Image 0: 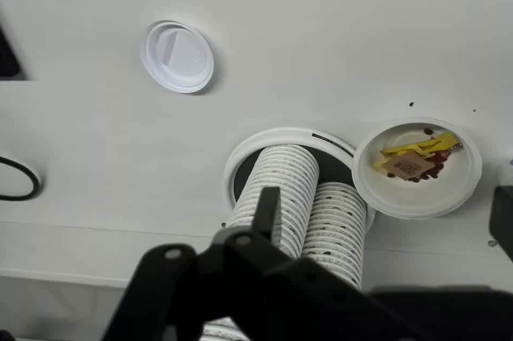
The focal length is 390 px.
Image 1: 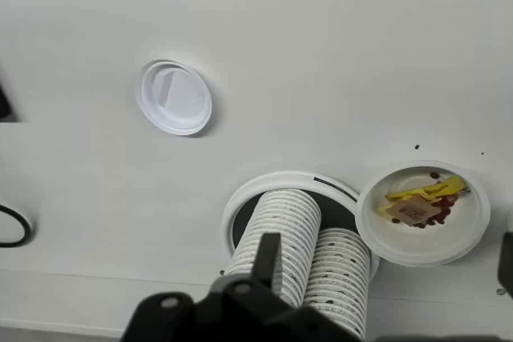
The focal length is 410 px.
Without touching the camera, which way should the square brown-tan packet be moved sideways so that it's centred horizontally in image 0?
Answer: left
